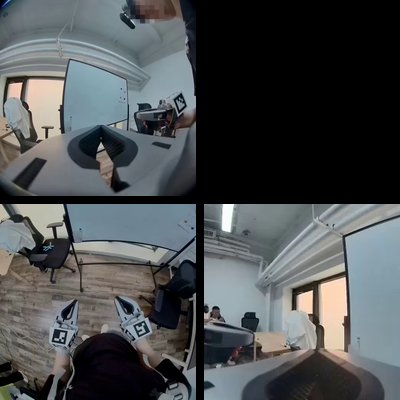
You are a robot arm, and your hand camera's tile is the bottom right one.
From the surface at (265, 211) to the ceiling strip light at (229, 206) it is 0.76 m.
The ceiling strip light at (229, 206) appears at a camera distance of 1.40 m.
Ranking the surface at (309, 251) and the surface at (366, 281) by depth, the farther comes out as the surface at (309, 251).
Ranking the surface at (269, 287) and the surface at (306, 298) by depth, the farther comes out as the surface at (269, 287).
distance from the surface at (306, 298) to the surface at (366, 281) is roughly 1.96 m
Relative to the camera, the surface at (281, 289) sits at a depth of 2.90 m.
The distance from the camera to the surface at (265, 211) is 1.94 m.
